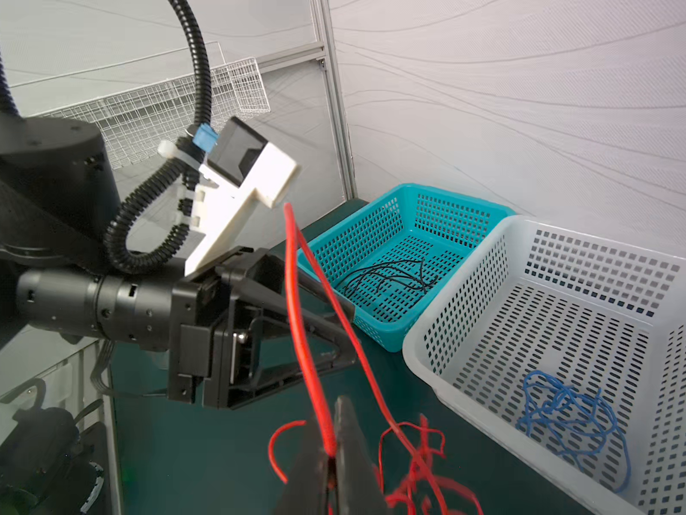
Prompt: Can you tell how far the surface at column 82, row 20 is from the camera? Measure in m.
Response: 0.439 metres from the camera.

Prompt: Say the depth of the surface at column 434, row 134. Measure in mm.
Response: Depth: 614 millimetres.

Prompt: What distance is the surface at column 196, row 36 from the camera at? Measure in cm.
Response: Maybe 15.4 centimetres.

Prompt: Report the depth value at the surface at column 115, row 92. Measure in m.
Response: Depth: 0.494 metres.

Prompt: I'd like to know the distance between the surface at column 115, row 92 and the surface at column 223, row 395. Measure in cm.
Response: About 59.8 centimetres apart.

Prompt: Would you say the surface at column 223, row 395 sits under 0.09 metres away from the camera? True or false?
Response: False.

